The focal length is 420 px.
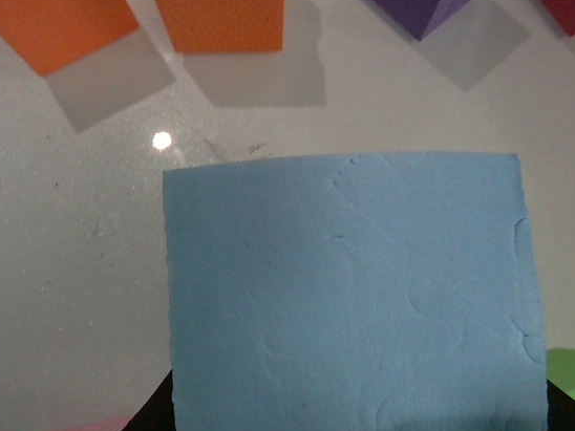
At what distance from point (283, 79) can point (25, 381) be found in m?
0.192

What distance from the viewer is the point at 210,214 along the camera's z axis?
6.7cm

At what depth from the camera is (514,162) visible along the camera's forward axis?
0.069 metres

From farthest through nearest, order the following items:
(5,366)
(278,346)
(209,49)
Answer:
(209,49) > (5,366) > (278,346)

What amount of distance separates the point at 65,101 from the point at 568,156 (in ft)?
0.891

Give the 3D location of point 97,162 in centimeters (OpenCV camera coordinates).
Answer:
(-9.8, -2.8, 21.4)

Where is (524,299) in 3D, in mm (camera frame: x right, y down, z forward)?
(37, 13, 65)

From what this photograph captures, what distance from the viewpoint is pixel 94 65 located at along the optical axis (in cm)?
22.8

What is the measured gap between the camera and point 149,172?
213 millimetres

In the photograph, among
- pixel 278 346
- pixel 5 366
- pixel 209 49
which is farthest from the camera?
pixel 209 49

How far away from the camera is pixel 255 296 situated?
0.209ft

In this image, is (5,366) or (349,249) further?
(5,366)

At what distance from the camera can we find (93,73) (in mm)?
226

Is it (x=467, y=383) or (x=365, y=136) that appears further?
(x=365, y=136)

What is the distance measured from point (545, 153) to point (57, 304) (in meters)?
0.258

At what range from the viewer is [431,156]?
0.224ft

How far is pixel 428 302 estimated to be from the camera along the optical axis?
6.4cm

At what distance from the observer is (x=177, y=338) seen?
0.211 ft

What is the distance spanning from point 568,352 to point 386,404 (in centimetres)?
18.0

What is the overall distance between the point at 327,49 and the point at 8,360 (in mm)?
222

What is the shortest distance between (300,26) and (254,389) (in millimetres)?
221

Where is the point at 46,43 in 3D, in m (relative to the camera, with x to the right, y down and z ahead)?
(-0.121, -0.087, 0.206)
